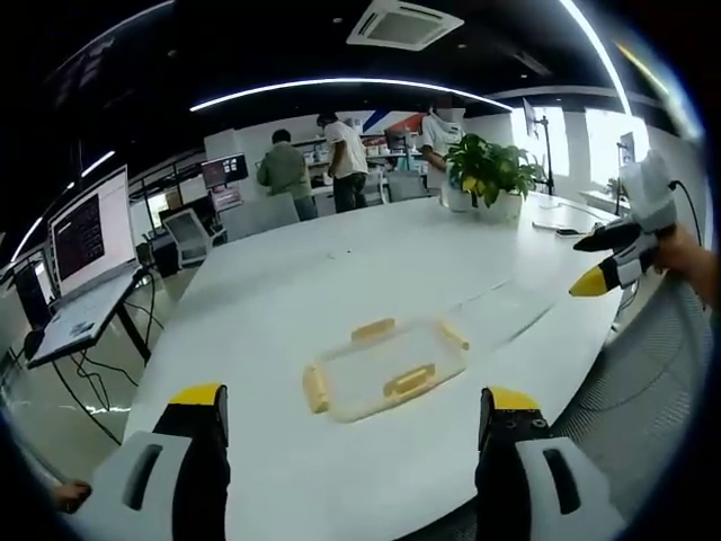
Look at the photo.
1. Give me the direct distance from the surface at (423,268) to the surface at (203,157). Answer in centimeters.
595.9
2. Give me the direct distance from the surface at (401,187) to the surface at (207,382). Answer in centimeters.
282.2
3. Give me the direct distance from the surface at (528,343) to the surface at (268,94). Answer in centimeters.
553.6
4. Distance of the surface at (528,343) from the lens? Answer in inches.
10.0
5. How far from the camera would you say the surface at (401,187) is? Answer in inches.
105.9
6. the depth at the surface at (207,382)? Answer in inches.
10.7
